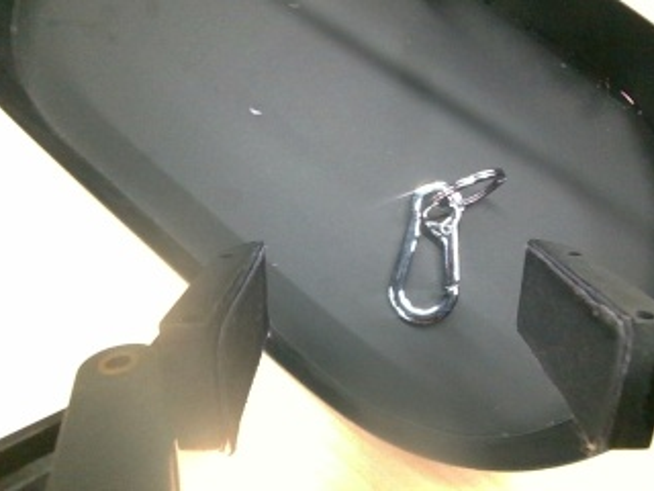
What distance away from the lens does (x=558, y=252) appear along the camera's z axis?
90 millimetres

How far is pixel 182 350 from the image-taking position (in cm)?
6.8

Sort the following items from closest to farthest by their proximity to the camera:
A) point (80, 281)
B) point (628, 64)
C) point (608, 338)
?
point (608, 338), point (628, 64), point (80, 281)

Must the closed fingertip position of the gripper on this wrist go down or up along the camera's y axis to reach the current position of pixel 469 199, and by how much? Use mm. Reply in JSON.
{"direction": "up", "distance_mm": 23}

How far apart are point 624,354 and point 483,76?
0.13m

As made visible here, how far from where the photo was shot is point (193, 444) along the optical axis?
0.237ft

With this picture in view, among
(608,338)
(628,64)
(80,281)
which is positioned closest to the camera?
(608,338)

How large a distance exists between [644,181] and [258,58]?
15.2 cm

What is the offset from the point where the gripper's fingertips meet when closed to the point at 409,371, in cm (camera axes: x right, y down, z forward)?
(1.2, 3.6, 3.8)

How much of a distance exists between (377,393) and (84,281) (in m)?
0.12

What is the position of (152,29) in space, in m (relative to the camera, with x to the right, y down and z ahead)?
(-0.071, -0.088, 0.186)

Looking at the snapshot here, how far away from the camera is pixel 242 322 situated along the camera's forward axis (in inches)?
3.24

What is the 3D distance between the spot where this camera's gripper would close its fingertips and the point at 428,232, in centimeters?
5.1

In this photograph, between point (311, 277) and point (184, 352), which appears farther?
point (311, 277)

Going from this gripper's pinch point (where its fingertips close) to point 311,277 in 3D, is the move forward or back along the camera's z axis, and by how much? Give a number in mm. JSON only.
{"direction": "forward", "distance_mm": 48}

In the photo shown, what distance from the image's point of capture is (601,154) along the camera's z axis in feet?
0.51

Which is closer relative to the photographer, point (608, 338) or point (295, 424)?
point (608, 338)

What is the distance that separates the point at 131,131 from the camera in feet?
0.59

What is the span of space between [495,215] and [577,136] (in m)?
0.04

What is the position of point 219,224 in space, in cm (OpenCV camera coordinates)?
(-3.9, -0.8, 16.7)

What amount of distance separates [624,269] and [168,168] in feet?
0.56

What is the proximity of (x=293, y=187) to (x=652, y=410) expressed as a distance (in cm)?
12.8

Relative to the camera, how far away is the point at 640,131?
15.4cm

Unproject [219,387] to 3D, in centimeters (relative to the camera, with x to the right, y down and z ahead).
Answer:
(-1.7, 2.2, 7.0)

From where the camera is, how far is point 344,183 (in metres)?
0.16

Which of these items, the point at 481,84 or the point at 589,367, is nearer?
the point at 589,367

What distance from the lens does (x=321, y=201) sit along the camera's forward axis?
6.46 inches
